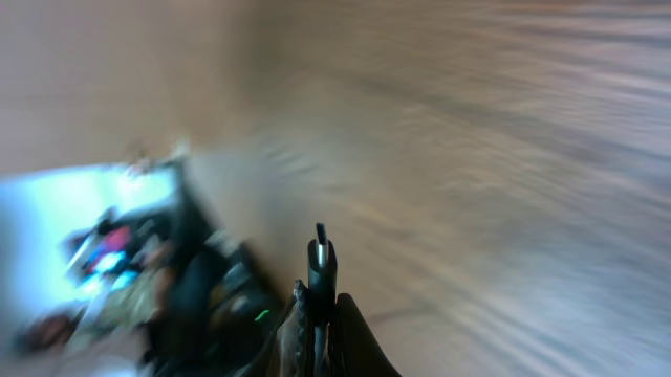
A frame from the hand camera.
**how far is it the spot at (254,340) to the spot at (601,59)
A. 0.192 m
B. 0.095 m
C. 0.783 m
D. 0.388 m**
D. 0.388 m

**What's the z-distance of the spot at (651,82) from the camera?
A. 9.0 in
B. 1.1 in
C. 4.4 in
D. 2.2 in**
C. 4.4 in

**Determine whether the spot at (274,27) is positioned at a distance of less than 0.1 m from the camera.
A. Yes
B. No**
B. No

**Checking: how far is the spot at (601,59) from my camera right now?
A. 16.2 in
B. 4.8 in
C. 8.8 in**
B. 4.8 in

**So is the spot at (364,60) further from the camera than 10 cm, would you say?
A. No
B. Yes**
B. Yes

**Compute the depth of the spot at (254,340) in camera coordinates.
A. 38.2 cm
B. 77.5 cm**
A. 38.2 cm

